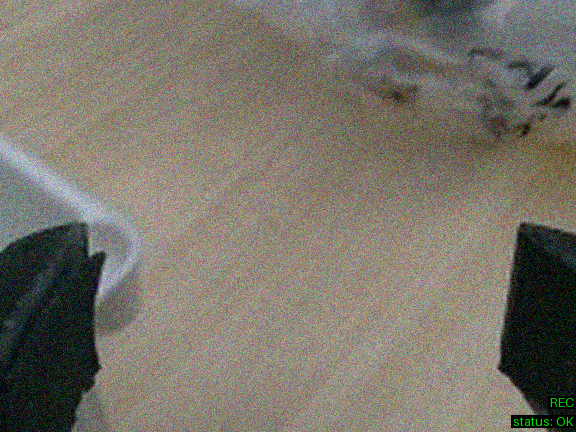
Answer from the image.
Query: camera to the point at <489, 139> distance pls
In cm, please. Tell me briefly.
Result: Looks like 31.8 cm.
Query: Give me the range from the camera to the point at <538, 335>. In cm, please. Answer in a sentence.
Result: It's roughly 9.6 cm from the lens.
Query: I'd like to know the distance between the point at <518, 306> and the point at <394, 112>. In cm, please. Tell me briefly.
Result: Best guess: 22.6 cm.
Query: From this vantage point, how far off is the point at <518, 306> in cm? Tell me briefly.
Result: Close to 10.2 cm.
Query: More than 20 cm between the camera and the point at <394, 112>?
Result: Yes.
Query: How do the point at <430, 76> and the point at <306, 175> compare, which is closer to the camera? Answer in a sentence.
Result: It looks like the point at <430, 76> is nearer.
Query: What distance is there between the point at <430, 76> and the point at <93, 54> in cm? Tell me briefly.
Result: Roughly 16.1 cm.
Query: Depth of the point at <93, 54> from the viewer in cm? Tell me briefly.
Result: Estimated at 32.4 cm.
